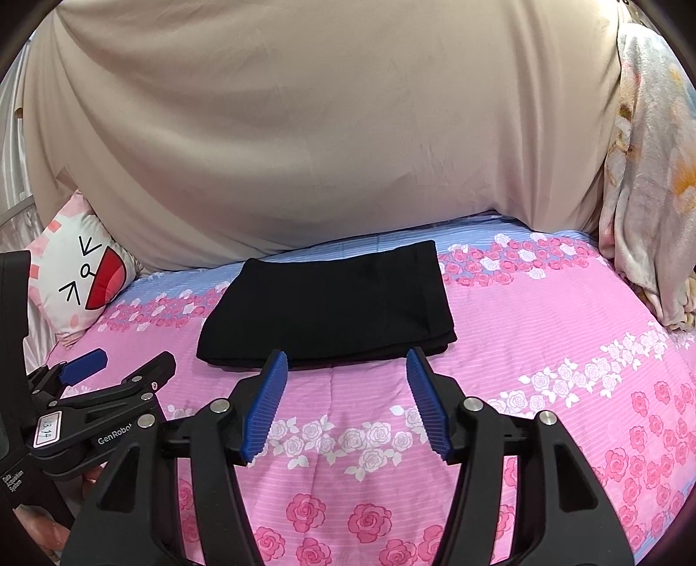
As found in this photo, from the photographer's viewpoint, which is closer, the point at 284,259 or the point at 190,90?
the point at 190,90

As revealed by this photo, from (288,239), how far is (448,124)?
1.266 ft

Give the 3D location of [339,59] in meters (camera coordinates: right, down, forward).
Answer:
(-0.012, -0.330, 0.293)

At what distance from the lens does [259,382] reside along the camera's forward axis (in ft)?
0.306

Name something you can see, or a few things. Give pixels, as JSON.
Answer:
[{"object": "pale floral blanket", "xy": [648, 174]}]

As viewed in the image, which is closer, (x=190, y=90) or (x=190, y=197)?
(x=190, y=90)

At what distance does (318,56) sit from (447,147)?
0.852ft

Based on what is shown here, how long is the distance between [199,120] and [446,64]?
418 mm

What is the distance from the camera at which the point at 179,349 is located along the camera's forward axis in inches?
13.80

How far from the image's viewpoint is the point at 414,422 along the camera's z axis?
8.36 inches

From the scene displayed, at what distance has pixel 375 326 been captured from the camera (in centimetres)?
29.9

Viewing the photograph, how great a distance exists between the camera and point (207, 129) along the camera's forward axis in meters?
0.360

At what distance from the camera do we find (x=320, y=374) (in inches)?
10.80

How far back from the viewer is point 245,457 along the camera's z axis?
0.063m

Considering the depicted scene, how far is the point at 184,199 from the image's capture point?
18.89 inches

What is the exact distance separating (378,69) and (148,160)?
461mm

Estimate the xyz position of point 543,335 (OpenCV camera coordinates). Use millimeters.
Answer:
(243, 62, 268)
